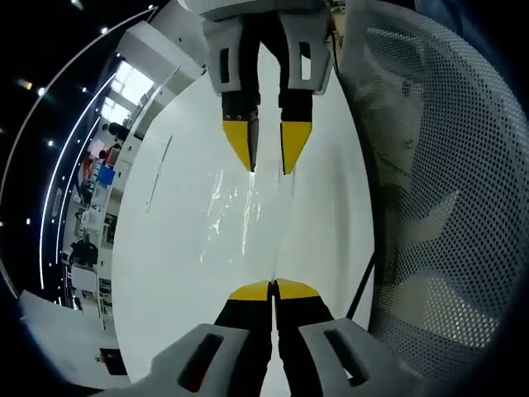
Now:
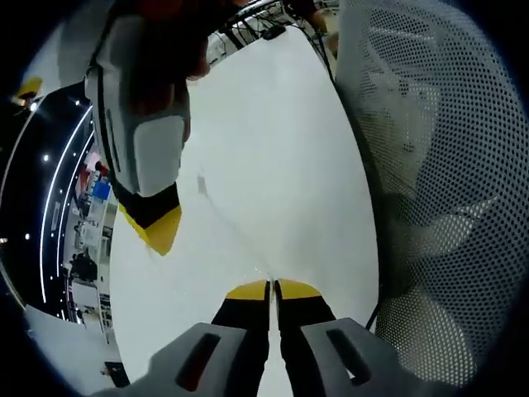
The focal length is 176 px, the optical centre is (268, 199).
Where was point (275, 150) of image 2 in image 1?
hidden
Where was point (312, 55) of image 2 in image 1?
hidden
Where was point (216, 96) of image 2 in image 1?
hidden
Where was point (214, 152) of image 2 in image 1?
hidden
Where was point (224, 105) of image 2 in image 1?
hidden
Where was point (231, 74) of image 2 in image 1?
hidden
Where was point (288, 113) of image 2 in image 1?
hidden
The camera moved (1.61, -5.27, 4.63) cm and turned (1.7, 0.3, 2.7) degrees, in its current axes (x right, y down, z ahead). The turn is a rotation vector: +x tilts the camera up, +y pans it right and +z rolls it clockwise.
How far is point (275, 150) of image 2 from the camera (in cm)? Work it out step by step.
In image 1: hidden, so can't triangulate
Estimated depth ~ 23.6 cm
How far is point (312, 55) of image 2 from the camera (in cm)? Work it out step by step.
In image 1: hidden, so can't triangulate
Estimated depth ~ 27.5 cm
